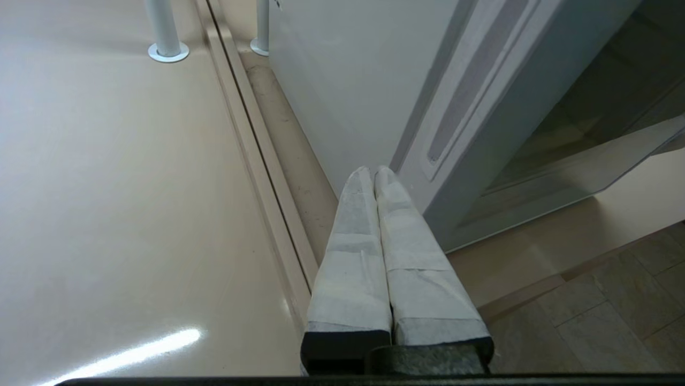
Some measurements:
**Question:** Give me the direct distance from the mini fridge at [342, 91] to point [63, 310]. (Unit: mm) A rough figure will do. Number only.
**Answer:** 329

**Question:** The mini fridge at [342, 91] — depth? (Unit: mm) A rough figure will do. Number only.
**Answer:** 340

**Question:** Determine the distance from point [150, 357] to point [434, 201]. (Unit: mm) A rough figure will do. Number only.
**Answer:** 280

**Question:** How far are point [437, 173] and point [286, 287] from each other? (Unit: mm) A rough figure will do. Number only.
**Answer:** 198

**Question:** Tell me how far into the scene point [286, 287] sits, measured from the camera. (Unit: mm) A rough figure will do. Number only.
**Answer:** 354

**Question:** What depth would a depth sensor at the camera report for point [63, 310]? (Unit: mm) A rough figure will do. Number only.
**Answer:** 318

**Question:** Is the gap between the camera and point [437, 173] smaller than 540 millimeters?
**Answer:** Yes

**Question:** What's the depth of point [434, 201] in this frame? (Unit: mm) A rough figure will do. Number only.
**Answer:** 257

